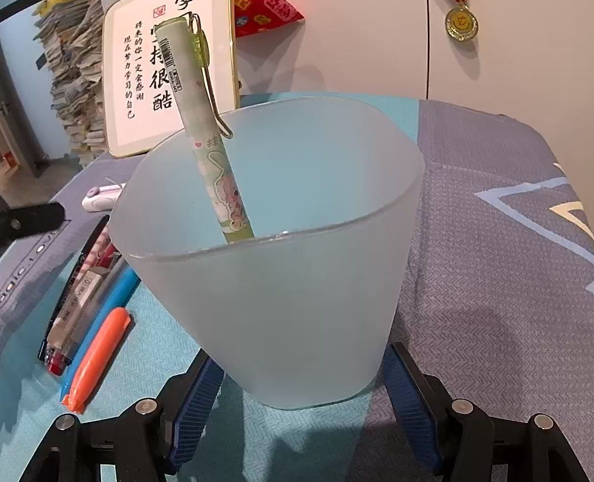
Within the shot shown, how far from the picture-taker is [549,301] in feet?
0.39

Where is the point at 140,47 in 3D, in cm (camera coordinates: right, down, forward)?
(-19.2, -24.5, 27.9)

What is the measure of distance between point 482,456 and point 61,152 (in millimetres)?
2999

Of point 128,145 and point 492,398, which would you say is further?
point 128,145

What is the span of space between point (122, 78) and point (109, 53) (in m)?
0.05

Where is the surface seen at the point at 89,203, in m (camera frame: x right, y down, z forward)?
(-0.206, -0.042, 0.247)

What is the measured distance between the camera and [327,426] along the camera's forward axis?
0.332ft

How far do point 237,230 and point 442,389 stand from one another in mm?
80

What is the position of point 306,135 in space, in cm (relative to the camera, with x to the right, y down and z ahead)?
(0.3, -3.5, 9.5)

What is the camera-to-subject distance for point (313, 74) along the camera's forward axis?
54.0 cm

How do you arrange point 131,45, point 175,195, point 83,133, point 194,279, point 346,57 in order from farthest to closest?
point 83,133 > point 346,57 > point 131,45 > point 175,195 > point 194,279

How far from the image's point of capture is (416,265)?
0.15m

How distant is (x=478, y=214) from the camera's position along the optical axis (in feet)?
0.57

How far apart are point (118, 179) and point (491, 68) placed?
581mm

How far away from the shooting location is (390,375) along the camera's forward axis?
0.10 metres

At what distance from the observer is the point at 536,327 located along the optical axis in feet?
0.37

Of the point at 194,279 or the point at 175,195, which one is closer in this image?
the point at 194,279

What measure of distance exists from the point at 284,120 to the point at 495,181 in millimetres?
189

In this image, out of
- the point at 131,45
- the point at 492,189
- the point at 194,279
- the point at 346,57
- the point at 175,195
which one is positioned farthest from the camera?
the point at 346,57

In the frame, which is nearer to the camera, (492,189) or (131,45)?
(492,189)

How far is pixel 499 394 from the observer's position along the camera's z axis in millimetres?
95

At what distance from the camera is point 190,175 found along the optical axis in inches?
3.51

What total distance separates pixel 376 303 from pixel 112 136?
396 millimetres
